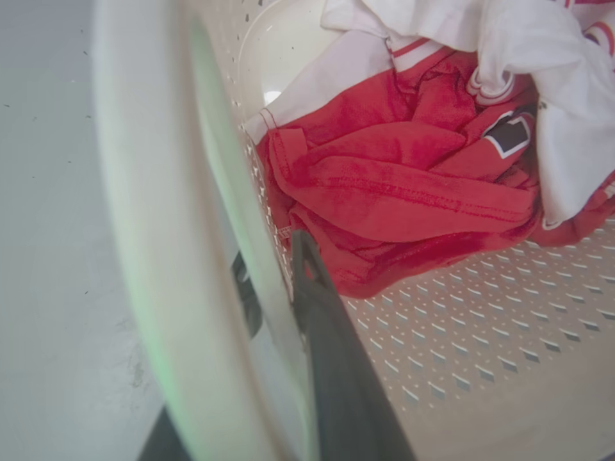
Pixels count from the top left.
Question: What is the true 3D distance from the surface at (301, 175) to the surface at (26, 296)?
Answer: 223 millimeters

Question: Check: the surface at (389, 191) nearer than 300 millimeters to camera? Write 1 for yes and 0 for no.
Answer: 1

Question: How far is the surface at (394, 130) from where the picture was taken?
Answer: 197 millimeters

Question: Please estimate how far the surface at (11, 129) lies from the surface at (278, 107).
Answer: 179 millimeters

Question: What distance is the surface at (301, 175) from the camera at?
Answer: 201 millimeters

